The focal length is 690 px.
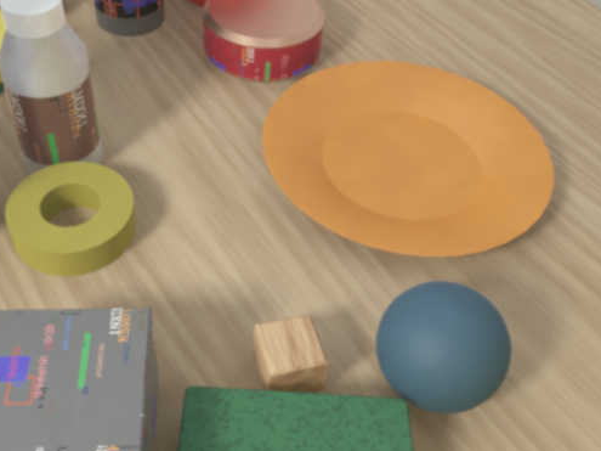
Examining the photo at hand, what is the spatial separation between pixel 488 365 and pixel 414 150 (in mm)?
182

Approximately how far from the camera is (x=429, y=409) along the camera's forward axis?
0.30 m

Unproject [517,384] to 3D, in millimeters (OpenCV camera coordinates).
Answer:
(102, 75, 338)

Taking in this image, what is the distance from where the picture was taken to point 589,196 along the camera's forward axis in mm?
430

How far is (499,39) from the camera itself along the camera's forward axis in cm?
53.8

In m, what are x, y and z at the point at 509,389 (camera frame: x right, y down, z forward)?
(0.097, 0.077, 0.336)

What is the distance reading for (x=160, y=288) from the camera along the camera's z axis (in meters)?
0.35

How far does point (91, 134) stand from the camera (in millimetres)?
387

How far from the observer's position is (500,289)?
0.38 metres

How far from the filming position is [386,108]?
0.46 meters

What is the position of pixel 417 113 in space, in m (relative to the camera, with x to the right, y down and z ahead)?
(0.076, -0.074, 0.462)

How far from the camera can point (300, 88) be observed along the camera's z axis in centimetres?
45.0

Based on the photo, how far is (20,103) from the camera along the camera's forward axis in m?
0.35

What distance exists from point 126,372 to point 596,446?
0.691ft
